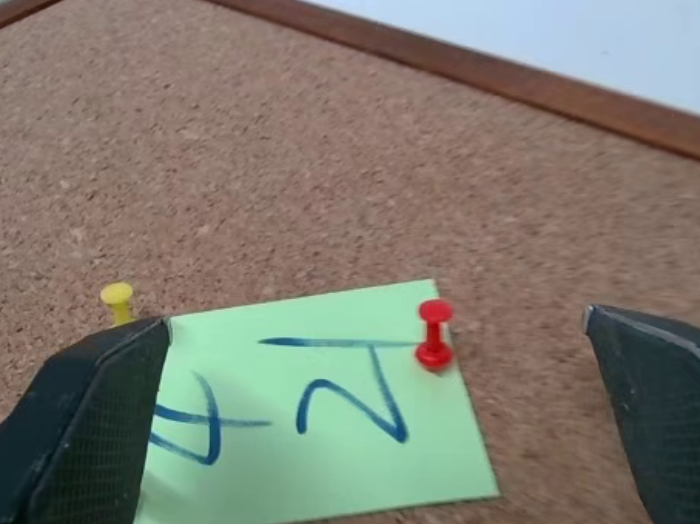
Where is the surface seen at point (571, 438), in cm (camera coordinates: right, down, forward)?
(4.2, 3.4, 11.8)

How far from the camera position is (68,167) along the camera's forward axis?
18.7 cm

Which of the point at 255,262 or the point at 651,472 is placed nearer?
the point at 651,472

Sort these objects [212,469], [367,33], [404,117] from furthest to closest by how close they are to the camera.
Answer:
[367,33] > [404,117] > [212,469]

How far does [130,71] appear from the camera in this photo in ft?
0.742

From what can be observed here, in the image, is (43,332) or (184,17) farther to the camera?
(184,17)

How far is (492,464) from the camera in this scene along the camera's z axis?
115 millimetres

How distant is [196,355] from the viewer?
0.444 ft

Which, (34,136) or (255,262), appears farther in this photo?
(34,136)

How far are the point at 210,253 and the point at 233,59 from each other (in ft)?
0.334

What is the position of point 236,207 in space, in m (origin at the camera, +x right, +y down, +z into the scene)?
(-0.032, -0.015, 0.169)

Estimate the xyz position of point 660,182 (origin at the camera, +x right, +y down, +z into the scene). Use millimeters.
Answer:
(82, -21, 165)

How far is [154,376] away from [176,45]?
182mm

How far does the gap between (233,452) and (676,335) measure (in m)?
0.081

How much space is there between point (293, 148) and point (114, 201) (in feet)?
0.181

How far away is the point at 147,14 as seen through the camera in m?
0.260

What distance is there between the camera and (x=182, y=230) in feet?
0.538

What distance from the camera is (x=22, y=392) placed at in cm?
13.1

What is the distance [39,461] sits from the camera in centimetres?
5.9

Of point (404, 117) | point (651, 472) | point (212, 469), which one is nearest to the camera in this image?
point (651, 472)

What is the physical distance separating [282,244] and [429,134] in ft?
0.198

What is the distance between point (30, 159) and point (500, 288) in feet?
0.501

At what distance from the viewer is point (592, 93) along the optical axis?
0.191 m
